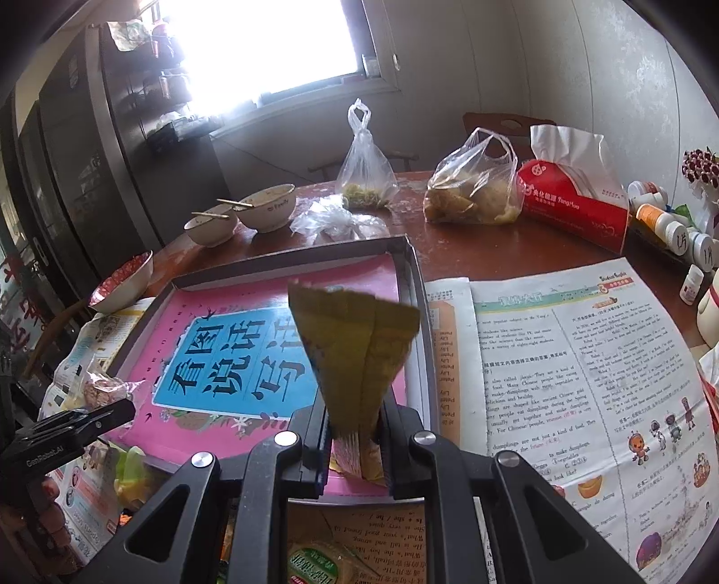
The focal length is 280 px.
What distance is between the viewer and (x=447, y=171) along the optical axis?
12.97 inches

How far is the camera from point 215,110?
863 millimetres

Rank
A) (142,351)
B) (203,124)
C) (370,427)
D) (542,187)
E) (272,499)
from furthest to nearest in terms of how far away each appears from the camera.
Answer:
1. (203,124)
2. (542,187)
3. (142,351)
4. (370,427)
5. (272,499)

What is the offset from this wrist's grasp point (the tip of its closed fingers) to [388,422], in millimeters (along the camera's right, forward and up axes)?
(10, -44, 1)

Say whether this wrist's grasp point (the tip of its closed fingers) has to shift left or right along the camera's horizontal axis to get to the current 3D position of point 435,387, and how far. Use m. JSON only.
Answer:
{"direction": "right", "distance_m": 0.039}

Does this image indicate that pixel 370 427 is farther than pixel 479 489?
Yes

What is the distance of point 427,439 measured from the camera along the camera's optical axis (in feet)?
0.25

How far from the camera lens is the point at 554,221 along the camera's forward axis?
28.9 centimetres

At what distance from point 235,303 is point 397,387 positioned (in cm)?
20.0

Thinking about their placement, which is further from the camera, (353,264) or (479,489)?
(353,264)

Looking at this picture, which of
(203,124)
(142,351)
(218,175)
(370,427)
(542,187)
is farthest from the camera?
(218,175)

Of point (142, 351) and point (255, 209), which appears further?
point (255, 209)

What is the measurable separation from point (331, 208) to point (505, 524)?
1.115 ft

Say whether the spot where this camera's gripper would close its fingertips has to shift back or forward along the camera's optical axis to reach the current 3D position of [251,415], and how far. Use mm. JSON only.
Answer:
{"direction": "forward", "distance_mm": 44}

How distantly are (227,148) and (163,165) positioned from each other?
0.41 meters

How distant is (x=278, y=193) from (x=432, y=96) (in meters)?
0.95

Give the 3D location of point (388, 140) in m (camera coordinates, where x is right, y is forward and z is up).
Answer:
(0.144, 1.044, 0.773)

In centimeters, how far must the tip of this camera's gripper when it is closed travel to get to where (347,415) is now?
5.3

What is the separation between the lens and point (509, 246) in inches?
11.17

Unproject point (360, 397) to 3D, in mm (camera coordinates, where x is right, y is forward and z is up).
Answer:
(1, 69, -21)

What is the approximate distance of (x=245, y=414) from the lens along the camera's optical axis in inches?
6.85

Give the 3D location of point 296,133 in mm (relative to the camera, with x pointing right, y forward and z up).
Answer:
(-275, 1042, 829)

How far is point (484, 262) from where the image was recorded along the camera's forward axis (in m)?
0.27

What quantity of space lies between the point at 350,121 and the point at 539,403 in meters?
0.45

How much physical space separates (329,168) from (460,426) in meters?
1.25

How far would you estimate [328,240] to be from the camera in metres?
0.34

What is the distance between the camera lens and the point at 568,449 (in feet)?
0.39
